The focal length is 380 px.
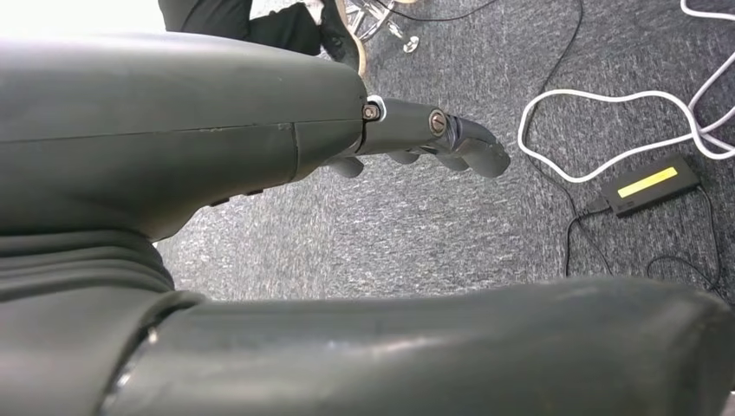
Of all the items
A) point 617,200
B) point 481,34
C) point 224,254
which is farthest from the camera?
point 224,254

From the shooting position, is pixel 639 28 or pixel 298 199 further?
pixel 298 199

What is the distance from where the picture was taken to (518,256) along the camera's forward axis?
0.616 m

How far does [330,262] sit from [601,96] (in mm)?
609

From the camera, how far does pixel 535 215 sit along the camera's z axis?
0.620m

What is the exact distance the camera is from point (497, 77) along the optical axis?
2.434 feet

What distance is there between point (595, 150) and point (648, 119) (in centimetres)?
8.2

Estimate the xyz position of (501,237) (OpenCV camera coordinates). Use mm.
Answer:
(229, 56, 641)

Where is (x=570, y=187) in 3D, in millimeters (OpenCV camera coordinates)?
(327, -28, 600)

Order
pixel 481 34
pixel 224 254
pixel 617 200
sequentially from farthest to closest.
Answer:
pixel 224 254 > pixel 481 34 > pixel 617 200

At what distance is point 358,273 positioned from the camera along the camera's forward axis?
2.590ft

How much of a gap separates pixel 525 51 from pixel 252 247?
808 millimetres

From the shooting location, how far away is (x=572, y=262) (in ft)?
1.855

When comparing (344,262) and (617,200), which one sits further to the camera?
(344,262)

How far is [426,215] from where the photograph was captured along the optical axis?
73.7cm

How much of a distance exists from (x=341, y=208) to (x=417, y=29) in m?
0.474

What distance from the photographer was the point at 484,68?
76.5cm

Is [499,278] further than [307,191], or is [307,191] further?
[307,191]

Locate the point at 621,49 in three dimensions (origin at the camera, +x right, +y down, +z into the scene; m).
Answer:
(0.423, -0.260, 0.619)

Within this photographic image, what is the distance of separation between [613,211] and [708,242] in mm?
111

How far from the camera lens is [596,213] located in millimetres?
562

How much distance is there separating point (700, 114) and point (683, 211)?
143mm

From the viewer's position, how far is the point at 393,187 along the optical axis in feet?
2.632
